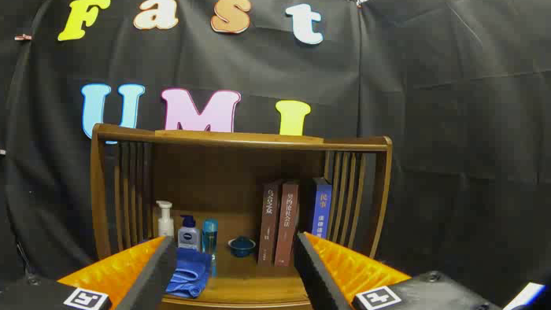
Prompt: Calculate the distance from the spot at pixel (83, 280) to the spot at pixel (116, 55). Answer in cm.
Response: Best guess: 128.2 cm.

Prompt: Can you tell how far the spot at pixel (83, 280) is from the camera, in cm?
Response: I'd estimate 7.2 cm.

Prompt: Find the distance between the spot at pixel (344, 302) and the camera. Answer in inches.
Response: Close to 3.1 in.

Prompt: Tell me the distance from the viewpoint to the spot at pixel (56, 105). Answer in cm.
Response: That's 89.7 cm.

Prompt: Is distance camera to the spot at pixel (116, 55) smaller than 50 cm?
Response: no

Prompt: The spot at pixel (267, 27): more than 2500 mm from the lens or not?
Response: no

